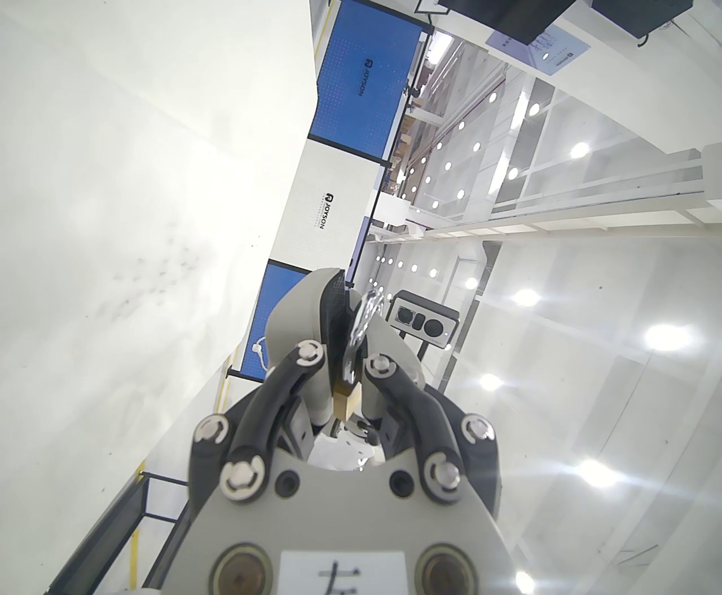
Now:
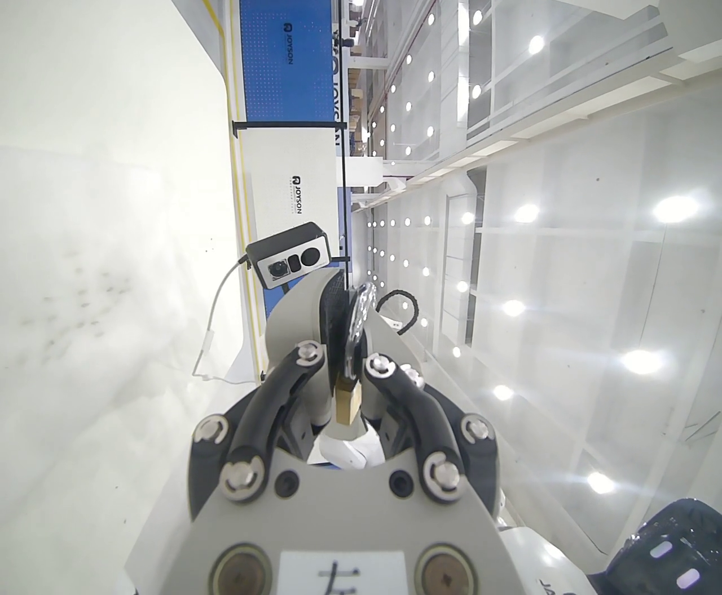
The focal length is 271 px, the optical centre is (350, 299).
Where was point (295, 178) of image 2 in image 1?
[329, 195]
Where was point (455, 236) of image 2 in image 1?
[454, 296]
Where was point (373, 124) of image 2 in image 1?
[411, 170]
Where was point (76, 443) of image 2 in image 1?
[105, 403]
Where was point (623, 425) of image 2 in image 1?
[563, 529]
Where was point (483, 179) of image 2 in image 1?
[495, 253]
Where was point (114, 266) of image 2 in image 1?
[193, 243]
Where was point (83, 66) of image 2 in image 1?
[241, 61]
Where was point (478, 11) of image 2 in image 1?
[537, 104]
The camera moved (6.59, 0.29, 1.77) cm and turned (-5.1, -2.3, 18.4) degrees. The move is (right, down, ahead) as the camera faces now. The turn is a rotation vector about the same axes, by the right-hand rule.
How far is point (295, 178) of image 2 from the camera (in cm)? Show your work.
Match in image 1: (329, 195)
Lens distortion: small
Corrected for the turn = (329, 195) rotated by (5.1, 2.3, -18.4) degrees = (302, 178)
Shift in x = 302 - 295 = 7 px, too small to triangulate
Depth ≈ 295.4 cm
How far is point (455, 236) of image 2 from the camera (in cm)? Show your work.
Match in image 1: (454, 296)
Lens distortion: small
Corrected for the turn = (454, 296) rotated by (5.1, 2.3, -18.4) degrees = (457, 237)
Shift in x = 457 - 455 = 2 px, too small to triangulate
Depth ≈ 516.2 cm
